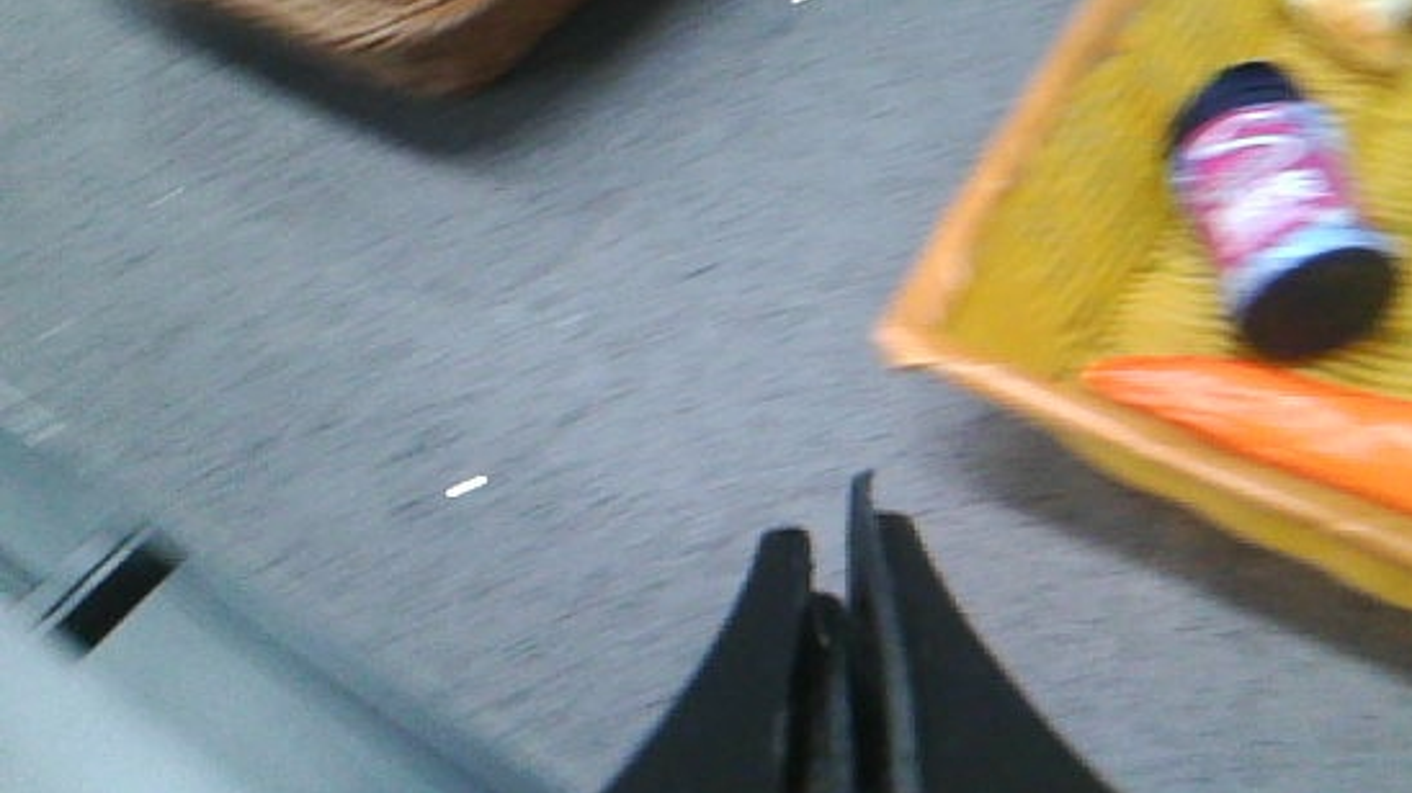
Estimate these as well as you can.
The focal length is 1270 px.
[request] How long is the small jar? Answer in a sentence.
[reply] The object referred to as the small jar is roughly 8.6 cm long.
